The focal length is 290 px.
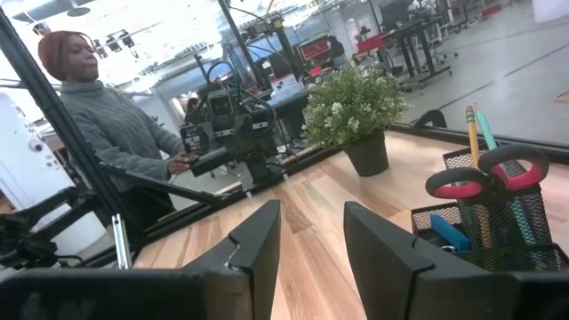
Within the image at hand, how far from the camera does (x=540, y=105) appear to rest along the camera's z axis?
238.9 cm

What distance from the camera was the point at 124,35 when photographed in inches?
154.76

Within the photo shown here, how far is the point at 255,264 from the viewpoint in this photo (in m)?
0.062

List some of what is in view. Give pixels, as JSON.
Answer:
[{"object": "person", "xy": [106, 124]}, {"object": "yellow pencil", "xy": [469, 124]}]

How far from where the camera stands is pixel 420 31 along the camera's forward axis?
14.490ft

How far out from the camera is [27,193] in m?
3.432

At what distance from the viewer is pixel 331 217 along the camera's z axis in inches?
19.80

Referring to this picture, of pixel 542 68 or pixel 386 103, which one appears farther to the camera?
pixel 542 68

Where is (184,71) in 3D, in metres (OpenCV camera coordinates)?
(-1.483, -1.320, 4.227)

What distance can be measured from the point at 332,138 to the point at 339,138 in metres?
0.015

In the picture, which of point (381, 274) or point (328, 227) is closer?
point (381, 274)

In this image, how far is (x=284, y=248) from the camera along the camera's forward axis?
47.4 cm

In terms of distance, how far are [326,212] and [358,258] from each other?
1.454 ft

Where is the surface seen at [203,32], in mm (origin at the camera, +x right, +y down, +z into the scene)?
(-1173, -1839, 4096)

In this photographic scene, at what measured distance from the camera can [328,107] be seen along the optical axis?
1.711 ft

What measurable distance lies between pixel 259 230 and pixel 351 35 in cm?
477.5

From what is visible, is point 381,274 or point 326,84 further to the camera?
point 326,84

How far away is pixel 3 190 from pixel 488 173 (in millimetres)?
4523
